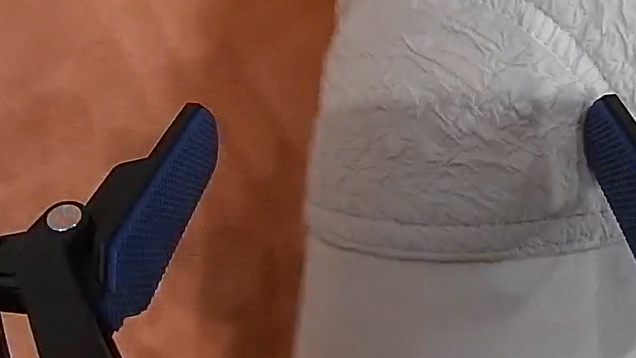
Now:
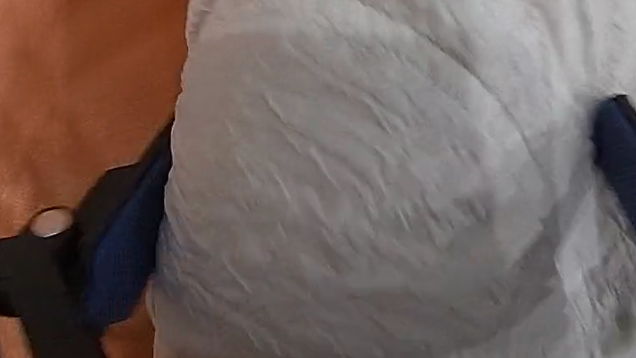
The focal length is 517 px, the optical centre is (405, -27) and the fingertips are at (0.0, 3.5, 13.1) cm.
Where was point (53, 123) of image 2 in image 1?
[236, 89]
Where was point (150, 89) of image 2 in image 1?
[312, 54]
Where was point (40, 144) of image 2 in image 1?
[226, 106]
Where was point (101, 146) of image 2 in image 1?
[273, 103]
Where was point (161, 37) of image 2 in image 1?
[318, 16]
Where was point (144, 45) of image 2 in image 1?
[306, 23]
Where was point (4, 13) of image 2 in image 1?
[188, 7]
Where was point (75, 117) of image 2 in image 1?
[255, 83]
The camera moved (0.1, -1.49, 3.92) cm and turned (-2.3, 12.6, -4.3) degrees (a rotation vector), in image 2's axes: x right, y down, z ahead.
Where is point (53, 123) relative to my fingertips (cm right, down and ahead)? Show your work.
Same point in image 1: (236, 89)
Lens distortion: too large to triangulate
Depth by eye ≈ 11.9 cm
Right of the camera ≈ -10.2 cm
Down from the camera ≈ 4.3 cm
Offset = (right, down, depth) - fingertips = (-10.2, 4.3, 11.9) - (0.0, 3.5, 13.1) = (-10.2, 0.8, -1.2) cm
Is that point where the fingertips would close? no
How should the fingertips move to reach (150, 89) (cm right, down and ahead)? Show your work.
Same point in image 1: (312, 54)
Lens distortion: too large to triangulate
Depth by eye ≈ 14.2 cm
Right of the camera ≈ -7.8 cm
Down from the camera ≈ 3.6 cm
Offset = (right, down, depth) - fingertips = (-7.8, 3.6, 14.2) - (0.0, 3.5, 13.1) = (-7.8, 0.1, 1.1) cm
Is that point where the fingertips would close? no
